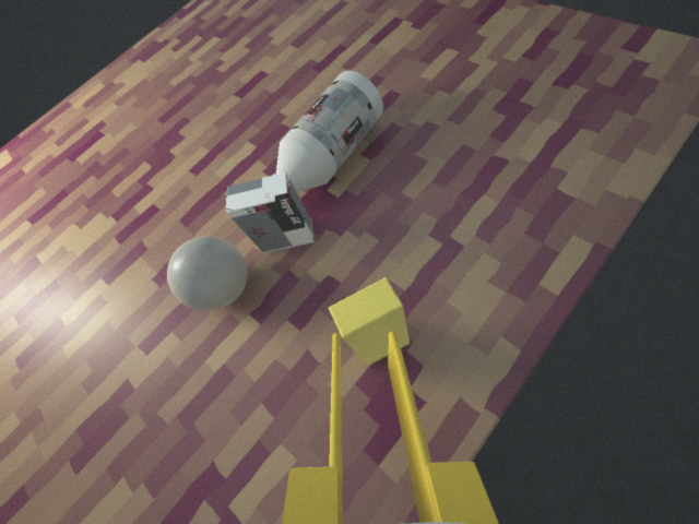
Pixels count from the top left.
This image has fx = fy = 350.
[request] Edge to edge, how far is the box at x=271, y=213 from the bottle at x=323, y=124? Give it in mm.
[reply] about 6 mm
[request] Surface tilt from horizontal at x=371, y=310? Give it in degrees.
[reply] about 0 degrees
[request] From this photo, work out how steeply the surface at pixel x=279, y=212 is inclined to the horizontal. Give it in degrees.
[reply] about 90 degrees
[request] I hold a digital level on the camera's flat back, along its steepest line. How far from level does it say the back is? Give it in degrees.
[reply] about 28 degrees
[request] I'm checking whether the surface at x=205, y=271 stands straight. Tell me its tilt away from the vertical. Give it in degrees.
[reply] about 54 degrees
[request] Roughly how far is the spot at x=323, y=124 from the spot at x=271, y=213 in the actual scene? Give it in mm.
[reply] about 105 mm
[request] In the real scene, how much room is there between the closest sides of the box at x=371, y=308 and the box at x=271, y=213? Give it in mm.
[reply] about 110 mm
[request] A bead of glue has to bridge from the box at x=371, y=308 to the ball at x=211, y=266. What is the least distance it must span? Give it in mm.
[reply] about 109 mm
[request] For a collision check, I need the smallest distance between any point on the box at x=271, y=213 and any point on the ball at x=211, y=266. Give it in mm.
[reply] about 15 mm
